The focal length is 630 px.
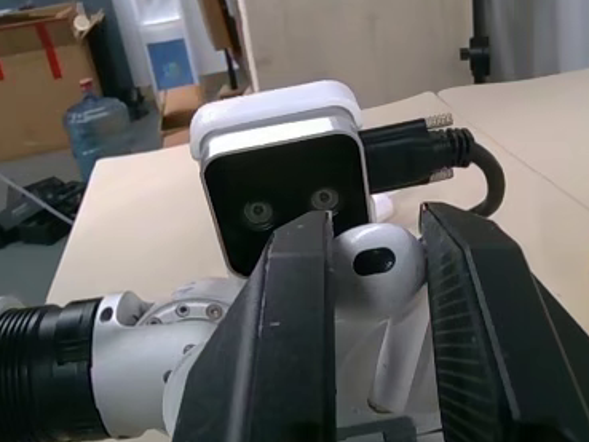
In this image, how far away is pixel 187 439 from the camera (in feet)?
0.202

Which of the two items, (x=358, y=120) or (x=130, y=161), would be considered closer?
(x=358, y=120)

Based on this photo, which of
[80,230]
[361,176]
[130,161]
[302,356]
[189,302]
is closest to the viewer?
[302,356]

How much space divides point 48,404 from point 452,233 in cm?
18.5

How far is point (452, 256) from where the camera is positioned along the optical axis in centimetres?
7.9

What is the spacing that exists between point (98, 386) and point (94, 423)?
15mm

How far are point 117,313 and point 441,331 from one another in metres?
0.170

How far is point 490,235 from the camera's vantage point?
81mm

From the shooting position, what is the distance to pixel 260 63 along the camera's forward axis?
1.144 meters

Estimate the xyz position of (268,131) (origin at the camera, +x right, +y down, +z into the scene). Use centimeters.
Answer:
(-0.6, -2.2, 15.3)

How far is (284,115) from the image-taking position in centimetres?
15.3

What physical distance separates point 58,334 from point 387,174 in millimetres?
134

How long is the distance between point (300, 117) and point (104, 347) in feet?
0.392

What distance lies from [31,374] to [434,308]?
7.13 inches

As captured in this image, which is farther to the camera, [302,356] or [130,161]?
[130,161]

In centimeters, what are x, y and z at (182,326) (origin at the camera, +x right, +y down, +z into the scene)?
(-3.9, 3.7, 22.5)

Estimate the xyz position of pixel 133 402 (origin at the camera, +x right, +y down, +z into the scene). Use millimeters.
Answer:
(-55, 62, 221)

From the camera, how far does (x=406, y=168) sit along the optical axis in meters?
0.175

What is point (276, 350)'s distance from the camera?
0.213 ft

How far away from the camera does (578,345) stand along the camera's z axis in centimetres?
6.5

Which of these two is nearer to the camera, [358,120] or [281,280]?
[281,280]

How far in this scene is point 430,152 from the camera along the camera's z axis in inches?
6.98

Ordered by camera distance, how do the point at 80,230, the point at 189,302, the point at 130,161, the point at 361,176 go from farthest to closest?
1. the point at 130,161
2. the point at 80,230
3. the point at 189,302
4. the point at 361,176
